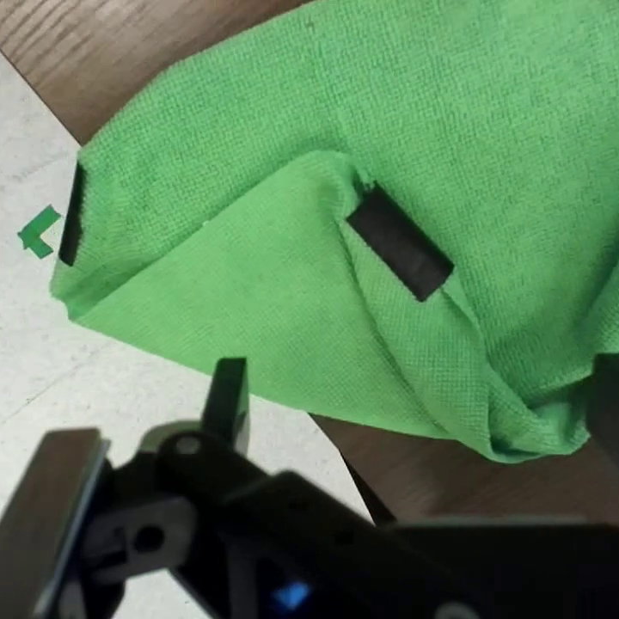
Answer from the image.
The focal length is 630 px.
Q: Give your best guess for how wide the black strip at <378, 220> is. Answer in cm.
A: About 1.8 centimetres
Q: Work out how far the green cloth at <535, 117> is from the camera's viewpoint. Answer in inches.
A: About 9.5 inches
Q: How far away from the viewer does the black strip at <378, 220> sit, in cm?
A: About 24.6 centimetres
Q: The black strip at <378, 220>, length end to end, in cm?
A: About 4.5 centimetres
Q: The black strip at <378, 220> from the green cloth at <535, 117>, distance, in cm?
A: About 7.1 centimetres
